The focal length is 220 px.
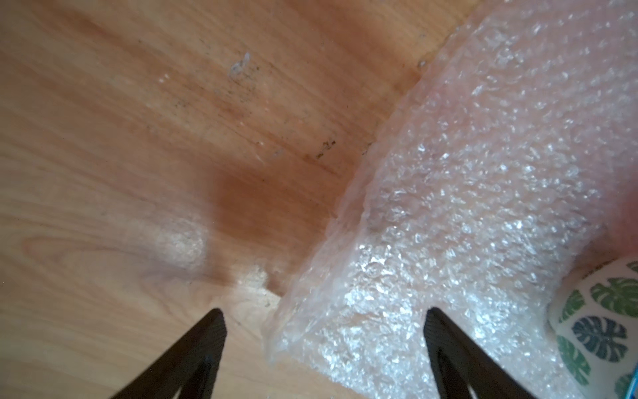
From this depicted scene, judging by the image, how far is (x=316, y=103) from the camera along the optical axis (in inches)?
4.10

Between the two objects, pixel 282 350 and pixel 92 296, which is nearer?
pixel 92 296

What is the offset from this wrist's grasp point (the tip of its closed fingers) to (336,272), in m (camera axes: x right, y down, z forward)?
(0.009, -0.010, 0.029)

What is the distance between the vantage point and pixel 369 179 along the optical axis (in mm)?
117

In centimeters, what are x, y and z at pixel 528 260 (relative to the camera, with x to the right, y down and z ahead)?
(13.6, 4.0, 14.6)

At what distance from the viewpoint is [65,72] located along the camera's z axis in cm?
8.3

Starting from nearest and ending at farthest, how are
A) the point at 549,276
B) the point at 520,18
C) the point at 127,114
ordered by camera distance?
the point at 127,114, the point at 520,18, the point at 549,276

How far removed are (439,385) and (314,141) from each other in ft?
0.346

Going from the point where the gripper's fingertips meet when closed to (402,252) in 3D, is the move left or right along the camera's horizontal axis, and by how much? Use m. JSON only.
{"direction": "right", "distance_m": 0.048}

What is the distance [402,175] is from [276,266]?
0.265 ft

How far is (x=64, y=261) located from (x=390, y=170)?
0.154m

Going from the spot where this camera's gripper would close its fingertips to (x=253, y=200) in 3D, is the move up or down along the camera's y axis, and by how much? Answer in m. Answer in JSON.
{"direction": "up", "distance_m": 0.048}

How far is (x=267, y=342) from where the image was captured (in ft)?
0.407

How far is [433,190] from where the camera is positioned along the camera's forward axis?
12.5 centimetres

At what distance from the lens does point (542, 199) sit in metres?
0.138

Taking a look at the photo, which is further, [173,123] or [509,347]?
[509,347]

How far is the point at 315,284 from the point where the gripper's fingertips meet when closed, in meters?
0.028

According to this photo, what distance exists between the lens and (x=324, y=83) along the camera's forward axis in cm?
10.3

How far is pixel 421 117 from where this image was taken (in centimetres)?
11.6

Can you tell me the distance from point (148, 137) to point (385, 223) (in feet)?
0.389

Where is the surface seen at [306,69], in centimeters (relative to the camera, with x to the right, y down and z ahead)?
(-0.6, -5.3, 10.0)

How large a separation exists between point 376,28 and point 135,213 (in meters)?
0.134

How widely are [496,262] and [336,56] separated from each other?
150 mm

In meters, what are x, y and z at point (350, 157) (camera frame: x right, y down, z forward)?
(0.015, -0.017, 0.113)

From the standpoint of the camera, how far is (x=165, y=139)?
3.72 inches

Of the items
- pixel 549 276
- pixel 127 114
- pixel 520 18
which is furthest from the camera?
pixel 549 276

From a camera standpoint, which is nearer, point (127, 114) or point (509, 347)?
point (127, 114)
